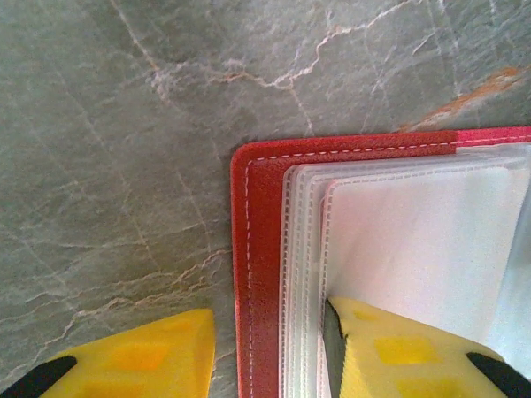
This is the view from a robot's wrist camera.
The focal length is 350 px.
Q: I need to know whether the red cover near column 259, row 165 is less than 3 in from the hand's fingertips. (Y/N)
A: Y
